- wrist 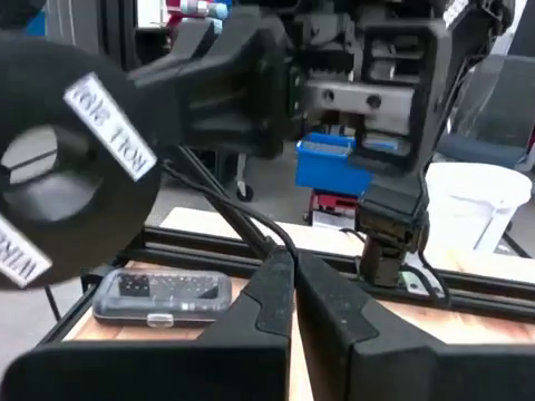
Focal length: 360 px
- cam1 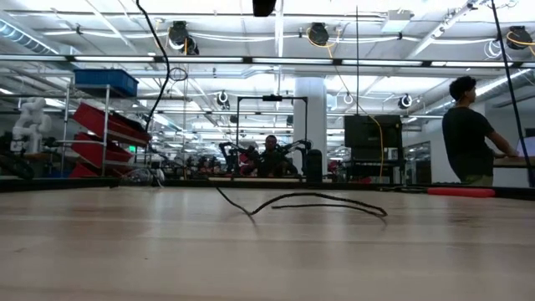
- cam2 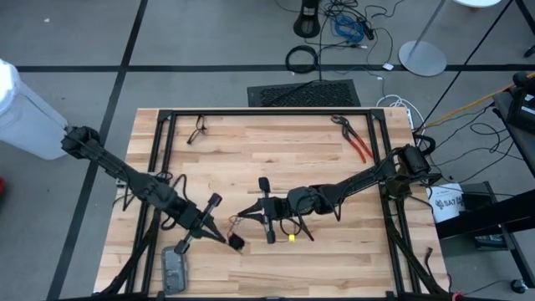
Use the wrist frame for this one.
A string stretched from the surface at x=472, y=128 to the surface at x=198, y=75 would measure 2.92 m.
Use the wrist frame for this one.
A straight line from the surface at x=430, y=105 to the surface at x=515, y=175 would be 1.80 m long.
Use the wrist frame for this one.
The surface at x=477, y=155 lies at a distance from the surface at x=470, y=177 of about 0.92 m.
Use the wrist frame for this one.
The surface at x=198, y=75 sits 0.14 m from the camera.
